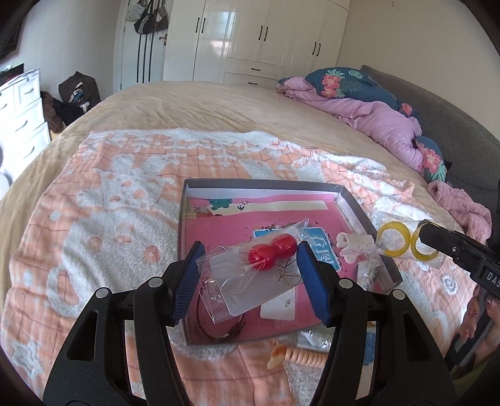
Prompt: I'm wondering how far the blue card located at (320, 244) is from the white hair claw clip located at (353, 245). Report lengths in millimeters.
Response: 54

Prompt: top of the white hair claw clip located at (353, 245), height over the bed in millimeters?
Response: 41

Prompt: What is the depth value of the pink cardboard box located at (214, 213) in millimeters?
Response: 287

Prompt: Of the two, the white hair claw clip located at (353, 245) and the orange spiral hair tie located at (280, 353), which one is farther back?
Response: white hair claw clip

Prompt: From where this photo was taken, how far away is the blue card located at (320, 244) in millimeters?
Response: 279

